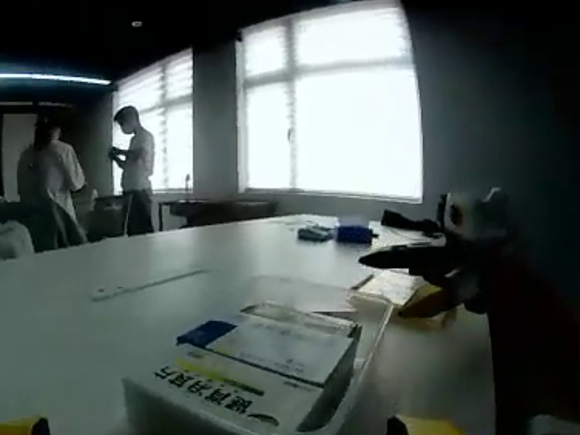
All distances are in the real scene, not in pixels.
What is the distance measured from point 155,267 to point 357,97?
2486mm

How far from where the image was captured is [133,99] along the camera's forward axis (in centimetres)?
437.6

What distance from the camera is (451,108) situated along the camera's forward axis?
7.344ft

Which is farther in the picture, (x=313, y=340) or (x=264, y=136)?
(x=264, y=136)

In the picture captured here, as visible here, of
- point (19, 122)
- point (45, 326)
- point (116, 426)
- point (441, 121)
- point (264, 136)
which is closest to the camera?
point (116, 426)

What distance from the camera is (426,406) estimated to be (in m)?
0.245

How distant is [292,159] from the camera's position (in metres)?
3.097

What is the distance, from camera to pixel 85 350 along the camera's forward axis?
298 millimetres

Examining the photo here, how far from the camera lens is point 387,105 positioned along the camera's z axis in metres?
2.549

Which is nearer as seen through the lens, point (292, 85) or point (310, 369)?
point (310, 369)

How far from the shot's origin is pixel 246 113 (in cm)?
335.7

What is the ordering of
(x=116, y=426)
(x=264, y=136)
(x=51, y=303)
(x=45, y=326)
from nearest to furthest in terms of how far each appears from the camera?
(x=116, y=426) → (x=45, y=326) → (x=51, y=303) → (x=264, y=136)

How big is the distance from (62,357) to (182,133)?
3.930m

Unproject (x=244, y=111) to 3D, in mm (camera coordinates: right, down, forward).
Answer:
(-442, -1136, 3352)

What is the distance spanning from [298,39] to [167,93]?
6.550 feet

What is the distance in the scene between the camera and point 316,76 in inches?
113.21

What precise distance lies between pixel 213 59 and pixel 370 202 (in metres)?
2.397

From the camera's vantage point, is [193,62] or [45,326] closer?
[45,326]

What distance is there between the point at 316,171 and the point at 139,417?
2878 mm

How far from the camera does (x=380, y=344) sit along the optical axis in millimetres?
372

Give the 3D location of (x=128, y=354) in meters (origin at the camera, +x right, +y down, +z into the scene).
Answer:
(-0.177, 0.150, 0.308)

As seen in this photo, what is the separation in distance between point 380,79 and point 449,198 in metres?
2.556

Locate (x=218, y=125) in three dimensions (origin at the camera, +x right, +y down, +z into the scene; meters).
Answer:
(-0.754, -1.034, 3.480)
